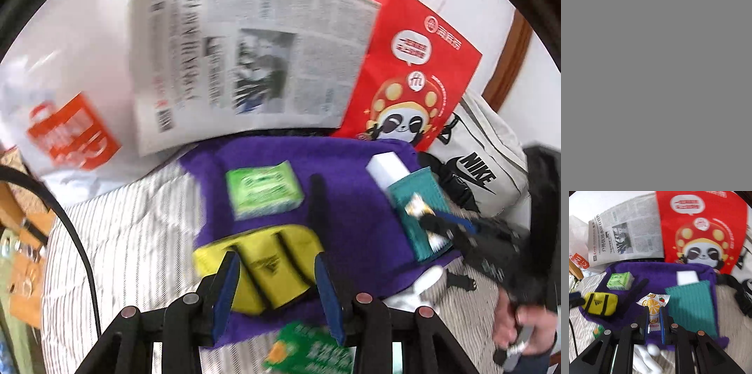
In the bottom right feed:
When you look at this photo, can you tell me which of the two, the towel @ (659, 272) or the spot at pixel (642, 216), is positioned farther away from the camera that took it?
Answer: The towel @ (659, 272).
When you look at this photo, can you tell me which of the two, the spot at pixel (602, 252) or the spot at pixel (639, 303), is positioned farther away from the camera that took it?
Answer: The spot at pixel (602, 252).
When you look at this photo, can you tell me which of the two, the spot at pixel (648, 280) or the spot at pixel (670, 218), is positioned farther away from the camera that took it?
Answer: The spot at pixel (648, 280).
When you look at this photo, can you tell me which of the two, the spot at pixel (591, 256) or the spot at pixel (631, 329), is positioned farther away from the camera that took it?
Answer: The spot at pixel (591, 256).
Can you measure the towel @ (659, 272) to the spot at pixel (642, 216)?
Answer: 6.8 inches.
